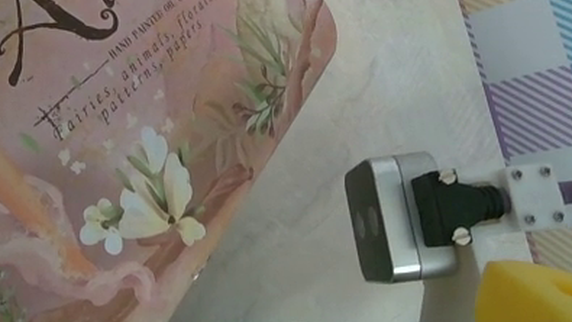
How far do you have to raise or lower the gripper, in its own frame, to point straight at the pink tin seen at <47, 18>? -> It's 1.0 inches up in the gripper's frame.
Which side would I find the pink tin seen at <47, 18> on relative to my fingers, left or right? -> The answer is left.
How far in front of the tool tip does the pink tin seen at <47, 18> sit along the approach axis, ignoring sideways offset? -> I'd say 2.4 inches.
